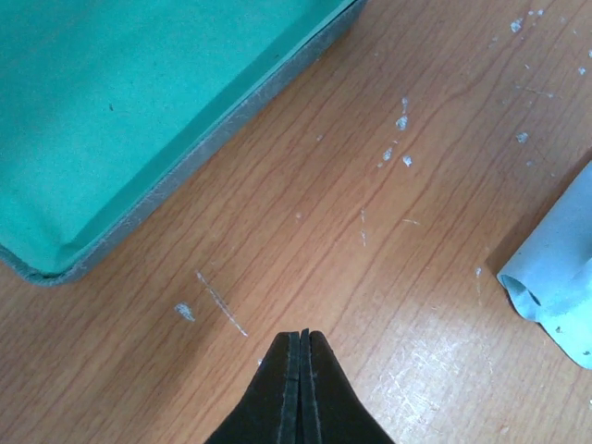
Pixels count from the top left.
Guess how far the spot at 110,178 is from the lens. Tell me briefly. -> Close to 12.8 cm.
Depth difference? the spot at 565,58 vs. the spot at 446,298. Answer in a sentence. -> The spot at 565,58 is 2.8 cm farther back.
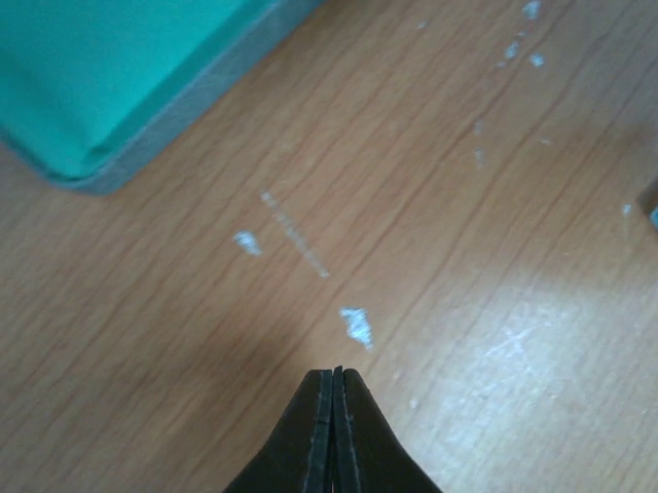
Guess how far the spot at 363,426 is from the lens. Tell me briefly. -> Close to 6.6 cm.
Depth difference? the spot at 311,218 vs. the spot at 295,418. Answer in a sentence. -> The spot at 311,218 is 4.5 cm farther back.
